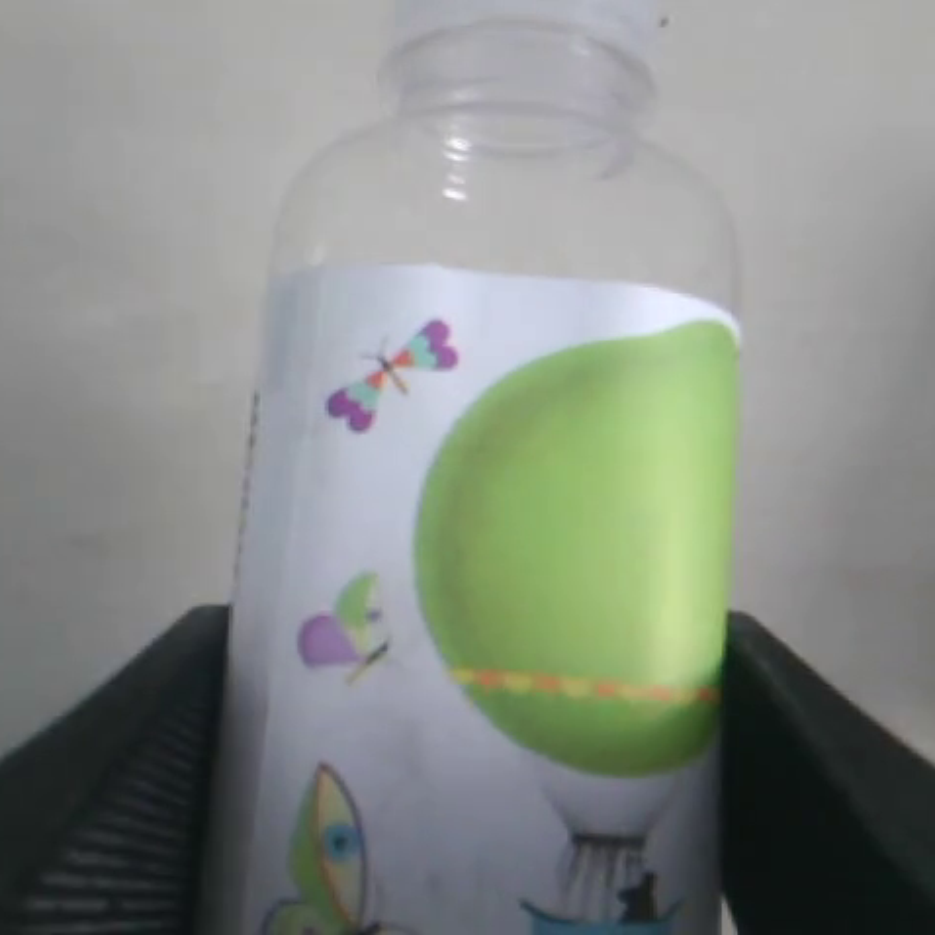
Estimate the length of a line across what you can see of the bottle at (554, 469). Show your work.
Physical span ≈ 5.4 cm
Endpoints: (251, 458), (731, 476)
Apparent span = √((731 - 251)² + (476 - 458)²) = 480 px
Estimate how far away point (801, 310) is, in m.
0.22
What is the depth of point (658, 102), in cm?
22.6
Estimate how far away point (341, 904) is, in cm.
8.9
